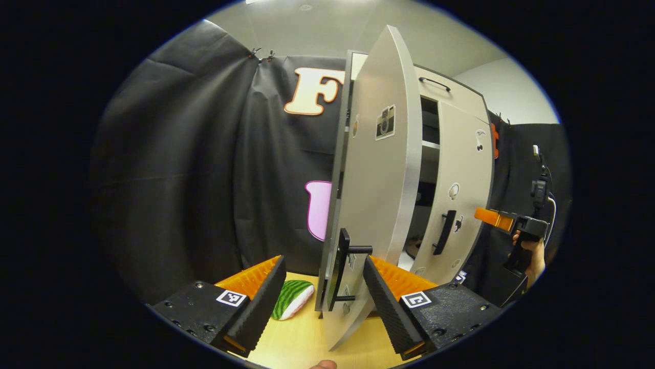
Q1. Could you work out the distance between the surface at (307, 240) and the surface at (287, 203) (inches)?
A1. 8.8 in

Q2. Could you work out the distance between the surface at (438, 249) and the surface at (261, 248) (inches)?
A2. 30.4 in

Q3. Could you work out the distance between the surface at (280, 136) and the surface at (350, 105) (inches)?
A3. 15.9 in

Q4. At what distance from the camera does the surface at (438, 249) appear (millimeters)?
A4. 346 mm

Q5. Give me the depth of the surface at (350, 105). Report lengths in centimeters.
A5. 36.2 cm

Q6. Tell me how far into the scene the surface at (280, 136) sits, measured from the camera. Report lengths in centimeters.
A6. 66.7 cm

